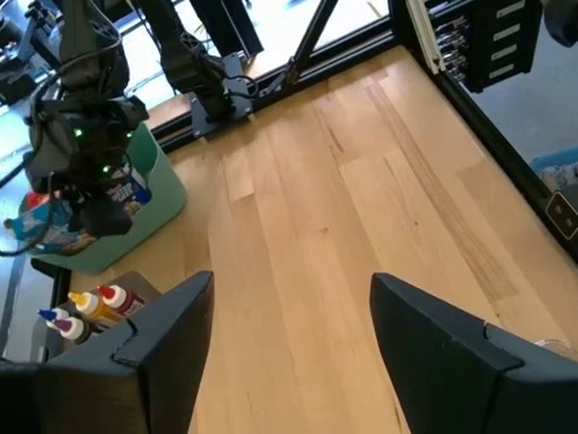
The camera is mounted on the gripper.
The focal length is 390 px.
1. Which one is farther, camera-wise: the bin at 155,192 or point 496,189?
the bin at 155,192
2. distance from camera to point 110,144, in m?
approximately 0.453 m
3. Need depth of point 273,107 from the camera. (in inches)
approximately 29.6 in
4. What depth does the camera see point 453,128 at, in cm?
approximately 59.4 cm
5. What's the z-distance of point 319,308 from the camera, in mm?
approximately 513 mm
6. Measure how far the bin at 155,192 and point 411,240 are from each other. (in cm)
approximately 39.4 cm
